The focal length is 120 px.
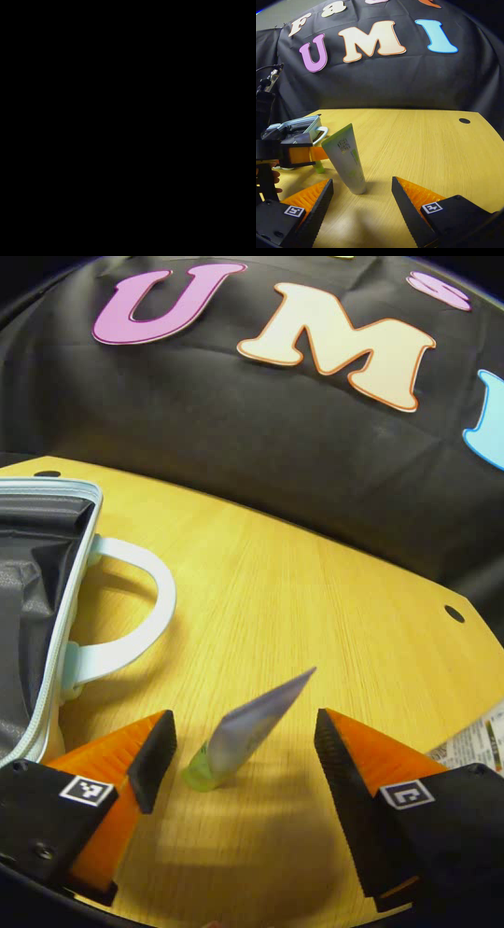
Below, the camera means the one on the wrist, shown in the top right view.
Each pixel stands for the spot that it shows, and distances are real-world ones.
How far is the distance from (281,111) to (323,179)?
3.893 feet

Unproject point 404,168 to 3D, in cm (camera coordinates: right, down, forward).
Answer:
(6.3, 11.9, 26.3)

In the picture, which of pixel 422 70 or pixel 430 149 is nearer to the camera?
pixel 430 149

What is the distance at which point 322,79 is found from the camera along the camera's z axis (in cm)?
70.7

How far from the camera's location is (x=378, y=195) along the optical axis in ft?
0.64

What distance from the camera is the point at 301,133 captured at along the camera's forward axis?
475 millimetres

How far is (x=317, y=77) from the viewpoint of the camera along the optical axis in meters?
0.71

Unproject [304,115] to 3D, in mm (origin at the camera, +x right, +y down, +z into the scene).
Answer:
(-704, -103, 941)

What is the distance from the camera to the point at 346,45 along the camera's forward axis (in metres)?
0.55

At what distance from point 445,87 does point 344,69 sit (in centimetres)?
59.8

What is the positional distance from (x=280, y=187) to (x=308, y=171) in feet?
0.35

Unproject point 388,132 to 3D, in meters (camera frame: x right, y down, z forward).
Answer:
(0.031, 0.036, 0.434)

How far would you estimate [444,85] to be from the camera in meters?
0.54

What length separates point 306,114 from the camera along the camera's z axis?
0.93 metres

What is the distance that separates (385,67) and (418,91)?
0.754 feet

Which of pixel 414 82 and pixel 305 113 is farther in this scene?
pixel 305 113

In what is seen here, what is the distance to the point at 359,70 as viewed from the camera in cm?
62.4

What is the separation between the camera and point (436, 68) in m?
0.51

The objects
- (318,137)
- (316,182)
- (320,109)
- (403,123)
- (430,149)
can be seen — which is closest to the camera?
(316,182)

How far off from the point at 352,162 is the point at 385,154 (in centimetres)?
17.2

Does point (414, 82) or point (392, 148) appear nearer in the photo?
point (392, 148)

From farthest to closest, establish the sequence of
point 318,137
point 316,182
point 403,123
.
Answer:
point 403,123, point 318,137, point 316,182

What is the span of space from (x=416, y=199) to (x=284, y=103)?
1.39m
